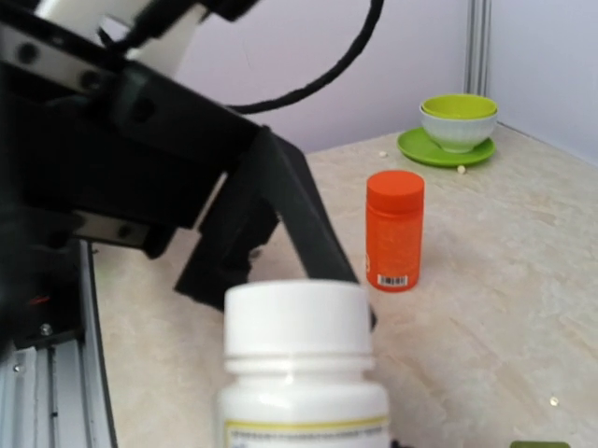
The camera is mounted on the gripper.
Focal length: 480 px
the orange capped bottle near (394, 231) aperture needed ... 5 cm
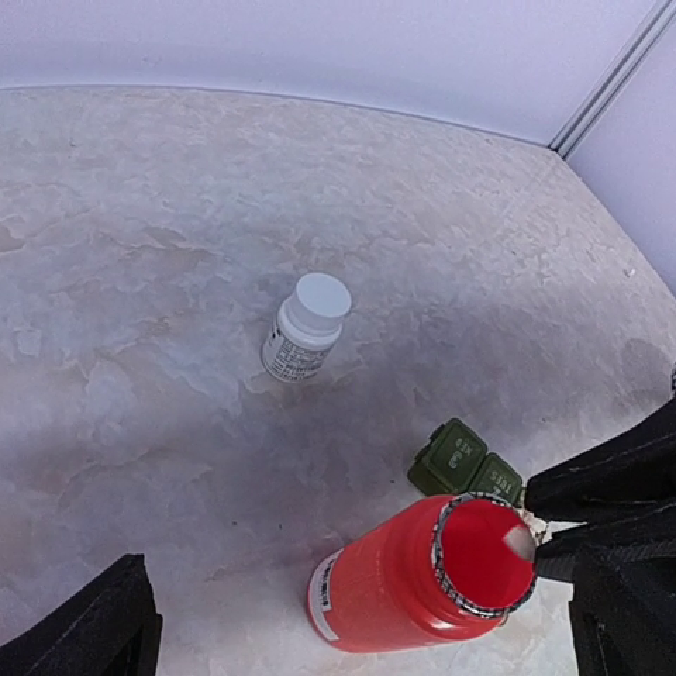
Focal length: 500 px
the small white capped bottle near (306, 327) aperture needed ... 3 cm
